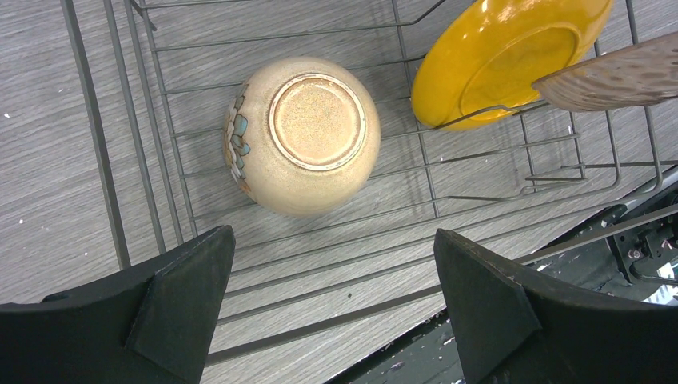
- Sighting down the gripper, is the beige bowl seen at <302, 136> within 0.9 centimeters of that line?
[1] Yes
[2] No
- 2
- The dish rack seen at <556, 183>: how far in front of the fingers, along the direction the hand points?
[1] 15.6 centimeters
[2] 8.8 centimeters
- 1
- Distance the end effector must still advance to come level with the beige bowl seen at <302, 136>?
[1] 2.5 centimeters
[2] 4.3 centimeters
[3] 12.8 centimeters
[4] 7.4 centimeters
- 4
- I'm aiming for the dish rack seen at <556, 183>: left or right from here?
[1] right
[2] left
- 1
